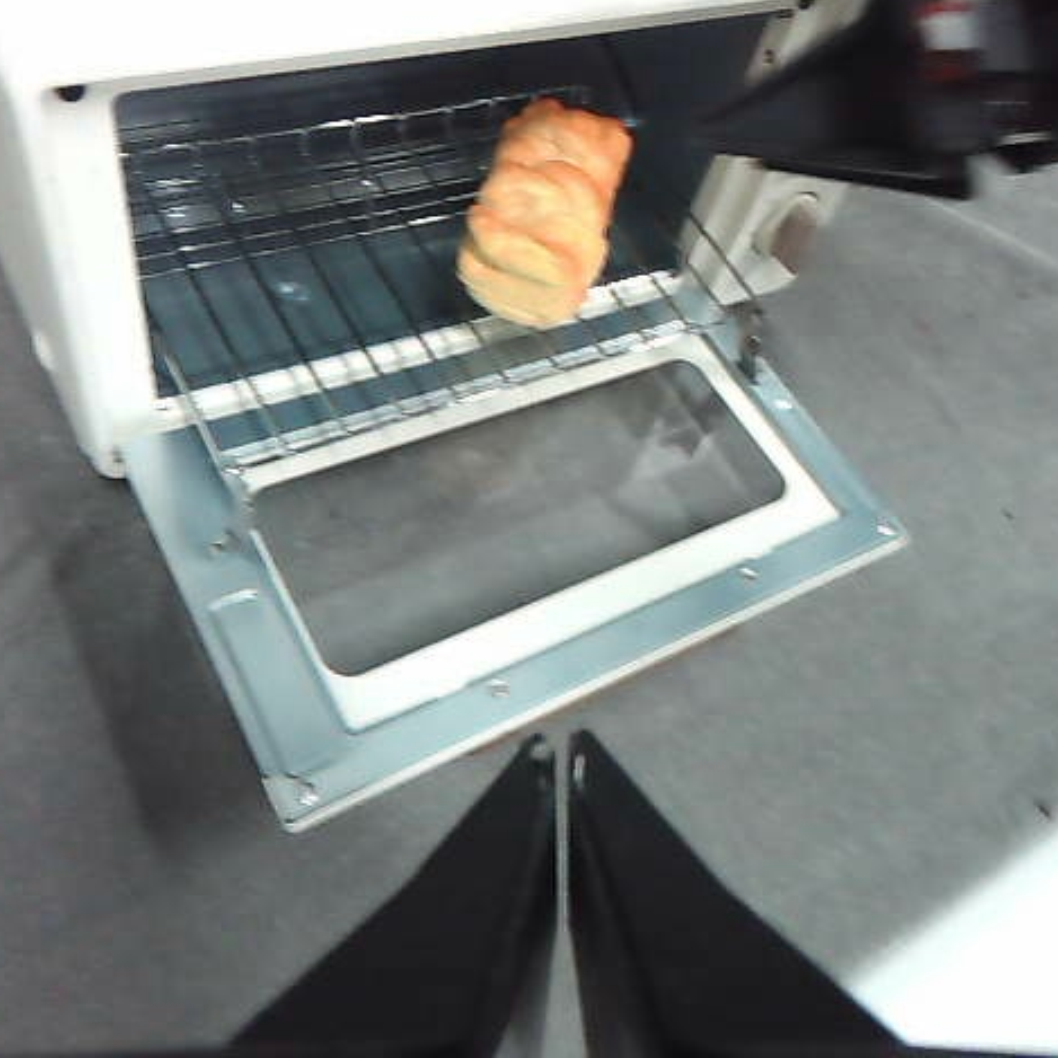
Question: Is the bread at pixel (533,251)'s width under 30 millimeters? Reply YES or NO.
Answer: NO.

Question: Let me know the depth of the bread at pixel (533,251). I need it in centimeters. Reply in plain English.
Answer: From the viewpoint of this photo, the bread at pixel (533,251) is 39.7 centimeters away.

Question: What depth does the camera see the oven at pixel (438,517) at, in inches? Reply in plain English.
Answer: The range from the camera to the oven at pixel (438,517) is 17.9 inches.

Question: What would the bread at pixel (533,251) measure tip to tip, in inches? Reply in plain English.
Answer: A ruler laid along the bread at pixel (533,251) would read about 3.5 inches.

